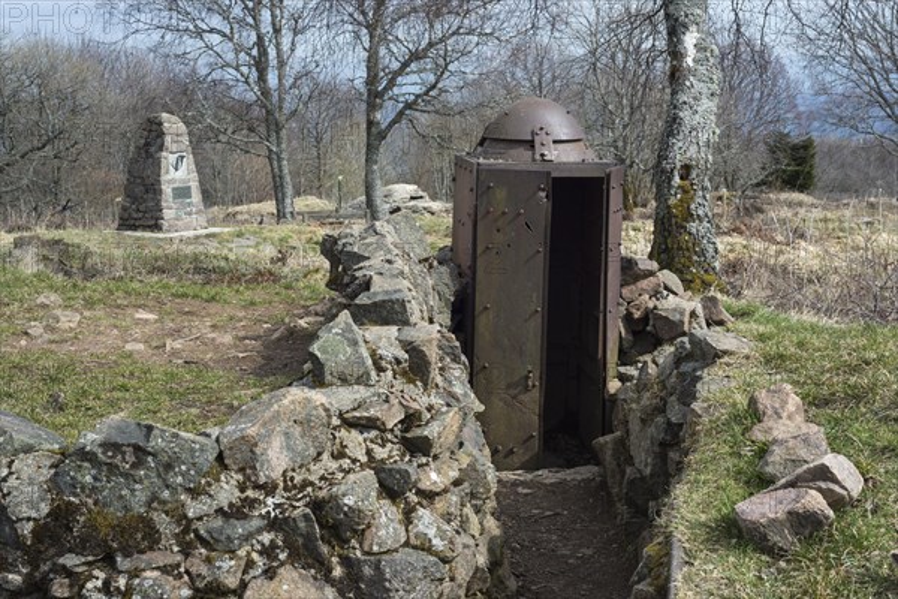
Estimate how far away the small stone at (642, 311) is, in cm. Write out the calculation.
Edges: (640, 297), (640, 331)
Actual span ~ 28.2 cm
Apparent span = 331 - 297 = 34 px
Focal length ~ 950 px
Depth = focal length * actual span / apparent span = 950 * 28.2 / 34 = 787.9 cm
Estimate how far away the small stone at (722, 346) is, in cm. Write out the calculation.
Edges: (690, 349), (749, 342)
Actual span ~ 35.9 cm
Apparent span = sqrt((749 - 690)**2 + (349 - 342)**2) = 59 px
Depth = focal length * actual span / apparent span = 950 * 35.9 / 59 = 578.1 cm
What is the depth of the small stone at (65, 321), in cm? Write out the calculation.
Edges: (45, 318), (80, 321)
Actual span ~ 32.0 cm
Apparent span = sqrt((80 - 45)**2 + (321 - 318)**2) = 35 px
Depth = focal length * actual span / apparent span = 950 * 32.0 / 35 = 868.6 cm
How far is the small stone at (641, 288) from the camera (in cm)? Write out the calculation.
Edges: (620, 296), (662, 282)
Actual span ~ 36.9 cm
Apparent span = sqrt((662 - 620)**2 + (296 - 282)**2) = 44 px
Depth = focal length * actual span / apparent span = 950 * 36.9 / 44 = 796.7 cm
